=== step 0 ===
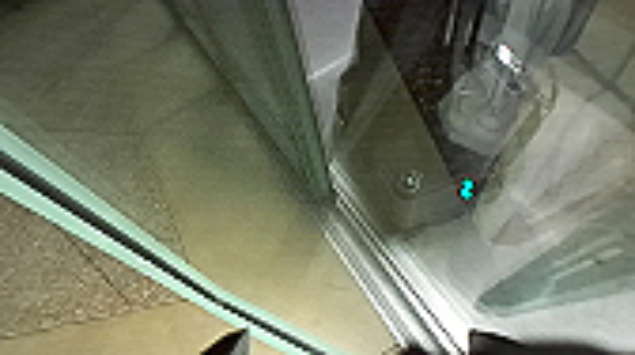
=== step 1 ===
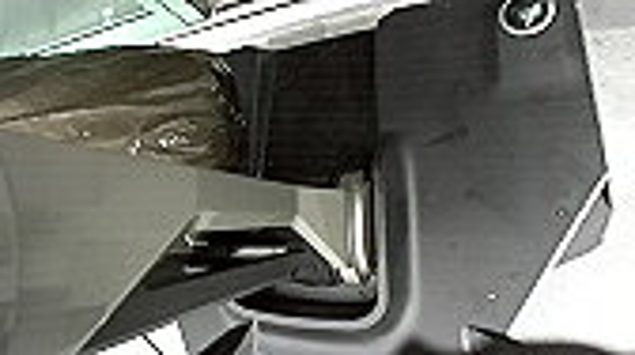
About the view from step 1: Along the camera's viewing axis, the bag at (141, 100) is 0.33 meters out.
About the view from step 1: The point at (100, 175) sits 0.12 meters from the camera.
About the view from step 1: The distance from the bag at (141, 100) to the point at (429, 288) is 0.35 meters.
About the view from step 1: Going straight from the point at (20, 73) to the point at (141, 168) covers 0.30 meters.
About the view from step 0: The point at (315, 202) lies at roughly 1.31 meters from the camera.
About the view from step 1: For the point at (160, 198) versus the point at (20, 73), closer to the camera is the point at (160, 198).
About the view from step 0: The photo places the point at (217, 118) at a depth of 1.57 meters.
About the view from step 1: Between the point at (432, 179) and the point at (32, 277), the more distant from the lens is the point at (432, 179).
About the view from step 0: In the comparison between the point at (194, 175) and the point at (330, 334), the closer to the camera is the point at (330, 334).
